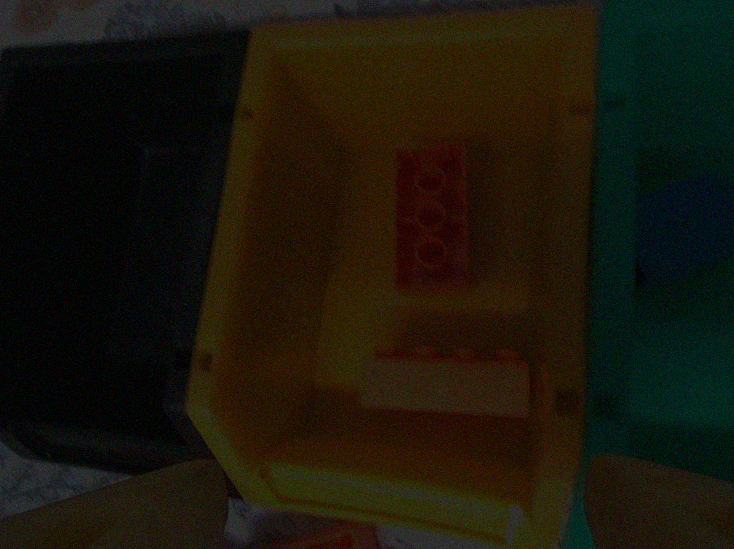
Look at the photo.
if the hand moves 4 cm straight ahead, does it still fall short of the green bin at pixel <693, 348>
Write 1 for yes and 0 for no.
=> 1
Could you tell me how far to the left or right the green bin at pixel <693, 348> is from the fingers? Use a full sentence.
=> For the fingers to line up with the green bin at pixel <693, 348>, the hand should shift 11.8 cm to the right.
